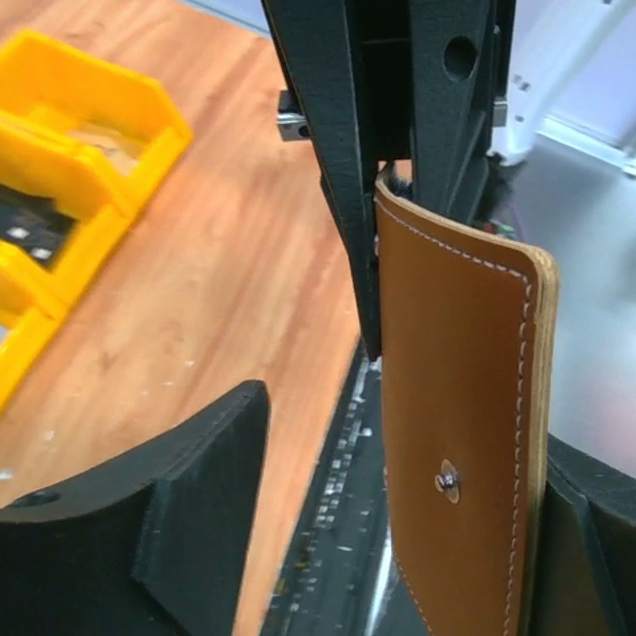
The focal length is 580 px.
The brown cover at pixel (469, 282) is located 6 centimeters from the end effector's fingertips.
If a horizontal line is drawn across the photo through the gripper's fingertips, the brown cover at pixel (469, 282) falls above it.
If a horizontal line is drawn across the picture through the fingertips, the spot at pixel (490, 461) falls below it.
